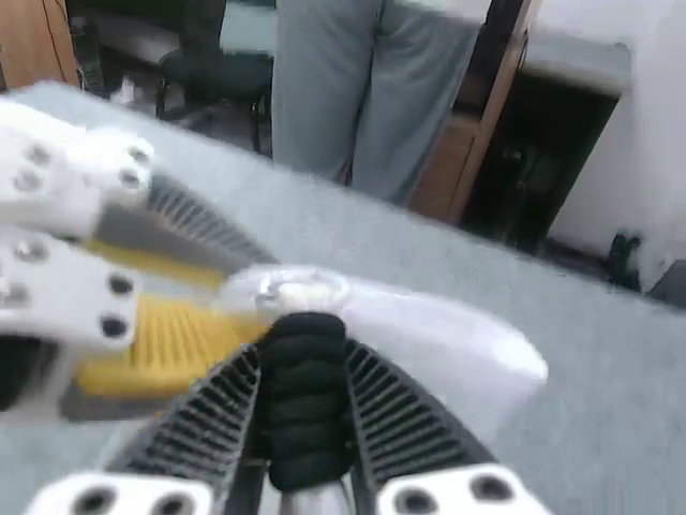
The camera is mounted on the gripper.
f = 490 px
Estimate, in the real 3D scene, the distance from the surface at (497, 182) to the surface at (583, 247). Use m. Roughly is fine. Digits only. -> 0.39
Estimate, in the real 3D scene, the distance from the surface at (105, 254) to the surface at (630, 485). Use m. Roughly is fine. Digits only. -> 0.39
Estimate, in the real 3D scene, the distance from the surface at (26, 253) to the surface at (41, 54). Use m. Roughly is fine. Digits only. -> 1.85
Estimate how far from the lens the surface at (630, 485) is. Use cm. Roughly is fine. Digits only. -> 35
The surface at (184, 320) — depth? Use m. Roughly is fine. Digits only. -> 0.12
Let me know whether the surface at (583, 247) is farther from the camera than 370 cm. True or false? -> false
